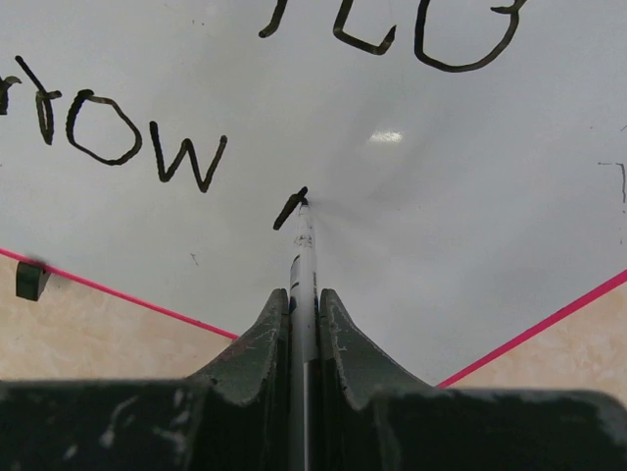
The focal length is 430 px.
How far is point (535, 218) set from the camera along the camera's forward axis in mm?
170

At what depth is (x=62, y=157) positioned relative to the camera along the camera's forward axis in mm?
201

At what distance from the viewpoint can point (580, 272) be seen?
187 millimetres

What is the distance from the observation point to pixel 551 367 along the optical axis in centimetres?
35.7

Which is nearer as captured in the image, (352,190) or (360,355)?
(360,355)

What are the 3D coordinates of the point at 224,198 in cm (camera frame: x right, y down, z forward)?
(-4.1, -1.7, 19.9)

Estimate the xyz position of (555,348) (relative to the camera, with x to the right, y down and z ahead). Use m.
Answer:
(0.209, 0.097, 0.356)

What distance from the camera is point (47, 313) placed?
302 mm

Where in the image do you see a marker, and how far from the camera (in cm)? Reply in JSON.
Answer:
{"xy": [302, 266], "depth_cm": 14.7}

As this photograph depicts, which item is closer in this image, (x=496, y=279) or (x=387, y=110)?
(x=387, y=110)

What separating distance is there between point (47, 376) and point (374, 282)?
9.97 inches

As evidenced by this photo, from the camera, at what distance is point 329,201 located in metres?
0.187

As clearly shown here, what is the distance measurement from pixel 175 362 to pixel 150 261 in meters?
0.107

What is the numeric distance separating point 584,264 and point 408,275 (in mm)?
78

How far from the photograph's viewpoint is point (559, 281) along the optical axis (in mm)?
193

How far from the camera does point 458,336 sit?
0.241 m

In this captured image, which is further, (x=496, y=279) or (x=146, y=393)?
(x=496, y=279)

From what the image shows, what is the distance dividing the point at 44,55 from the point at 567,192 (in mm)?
207
